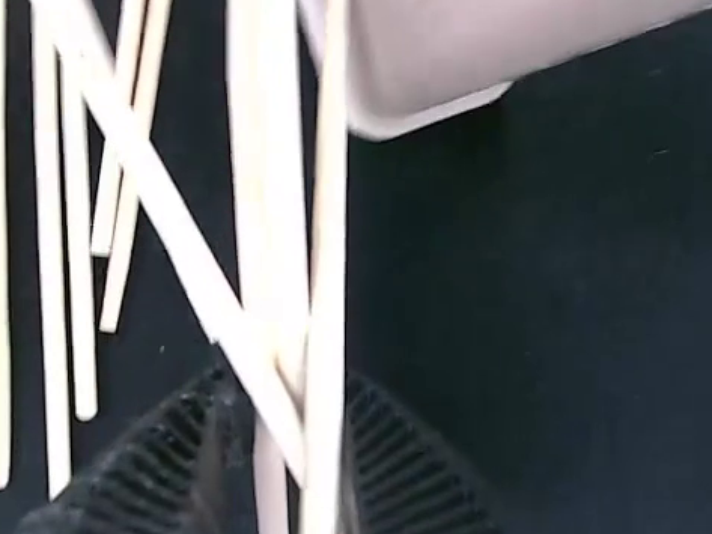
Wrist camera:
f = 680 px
point 592,103 depth estimate: 10.0 inches
point 512,199 depth estimate: 9.6 inches
point 711,14 depth estimate: 10.7 inches
